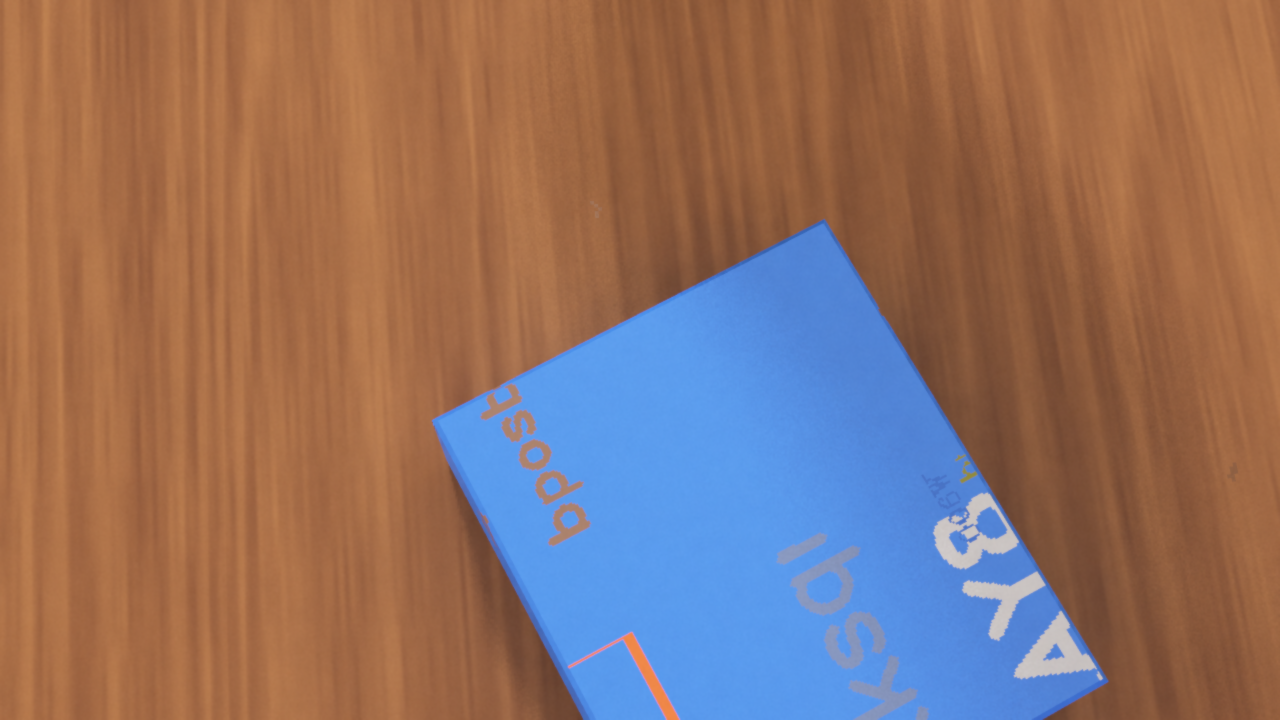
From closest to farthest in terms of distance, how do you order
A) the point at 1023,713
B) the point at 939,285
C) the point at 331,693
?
1. the point at 1023,713
2. the point at 331,693
3. the point at 939,285

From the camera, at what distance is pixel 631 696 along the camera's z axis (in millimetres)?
287

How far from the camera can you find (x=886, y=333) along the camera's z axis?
305mm

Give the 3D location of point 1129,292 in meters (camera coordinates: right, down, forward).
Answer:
(0.089, -0.012, 0.337)

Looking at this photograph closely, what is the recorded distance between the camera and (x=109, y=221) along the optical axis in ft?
1.113

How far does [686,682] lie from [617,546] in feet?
0.079

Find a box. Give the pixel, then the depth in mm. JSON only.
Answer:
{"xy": [761, 516], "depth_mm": 295}

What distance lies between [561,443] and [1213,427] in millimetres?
118

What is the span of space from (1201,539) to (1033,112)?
85 mm

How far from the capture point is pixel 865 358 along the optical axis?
303 millimetres

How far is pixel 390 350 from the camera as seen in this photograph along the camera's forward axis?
332mm

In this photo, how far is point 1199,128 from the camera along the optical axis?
1.136 feet

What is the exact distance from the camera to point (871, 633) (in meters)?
0.290

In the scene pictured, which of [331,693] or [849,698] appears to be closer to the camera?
[849,698]

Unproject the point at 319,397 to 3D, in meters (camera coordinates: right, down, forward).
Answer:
(-0.057, 0.007, 0.330)

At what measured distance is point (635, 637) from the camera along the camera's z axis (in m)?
0.289

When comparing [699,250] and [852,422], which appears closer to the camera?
[852,422]

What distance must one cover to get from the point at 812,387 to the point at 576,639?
56mm
